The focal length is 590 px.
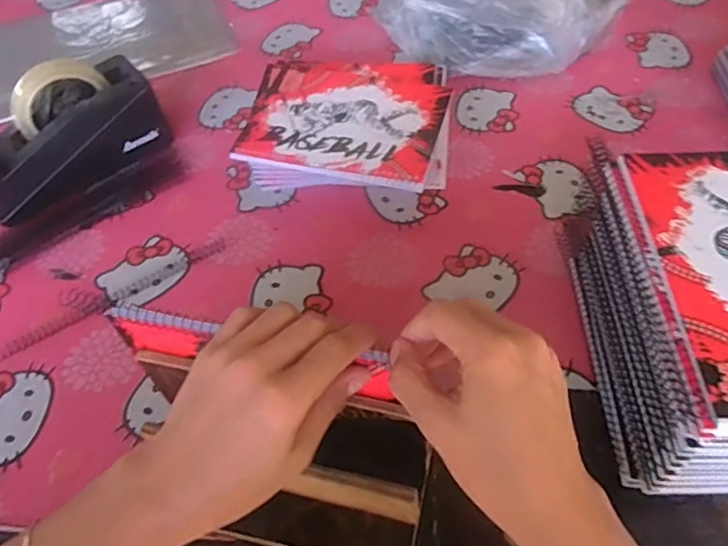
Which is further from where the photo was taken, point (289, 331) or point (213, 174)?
point (213, 174)

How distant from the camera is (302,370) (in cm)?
32.3

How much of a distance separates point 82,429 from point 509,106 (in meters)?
0.560

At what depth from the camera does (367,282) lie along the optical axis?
1.897 feet

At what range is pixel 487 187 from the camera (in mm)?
631

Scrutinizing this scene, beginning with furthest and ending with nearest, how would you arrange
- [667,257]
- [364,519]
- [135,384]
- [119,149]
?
[119,149]
[135,384]
[364,519]
[667,257]

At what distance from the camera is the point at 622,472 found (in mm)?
453

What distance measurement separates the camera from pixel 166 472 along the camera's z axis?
319 mm

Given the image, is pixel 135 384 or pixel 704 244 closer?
pixel 704 244

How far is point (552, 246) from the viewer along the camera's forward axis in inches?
22.80

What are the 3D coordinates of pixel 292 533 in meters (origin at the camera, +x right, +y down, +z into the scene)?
(-0.051, 0.184, 0.457)

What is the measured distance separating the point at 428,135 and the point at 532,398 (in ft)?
1.132

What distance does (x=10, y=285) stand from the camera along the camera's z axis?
0.607m

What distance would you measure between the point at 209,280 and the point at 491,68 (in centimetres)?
41.7

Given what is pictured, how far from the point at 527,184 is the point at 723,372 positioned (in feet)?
1.085

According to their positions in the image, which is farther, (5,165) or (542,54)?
(542,54)

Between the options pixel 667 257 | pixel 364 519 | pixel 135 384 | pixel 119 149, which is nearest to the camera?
pixel 667 257

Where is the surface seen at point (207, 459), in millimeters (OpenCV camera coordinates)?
(-79, 92, 315)

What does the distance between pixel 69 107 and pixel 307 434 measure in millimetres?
476

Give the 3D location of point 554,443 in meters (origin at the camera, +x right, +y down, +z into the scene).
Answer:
(0.093, 0.081, 0.298)

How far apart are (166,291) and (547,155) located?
1.417 ft

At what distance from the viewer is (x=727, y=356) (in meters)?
0.340

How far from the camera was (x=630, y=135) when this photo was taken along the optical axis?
0.660 meters
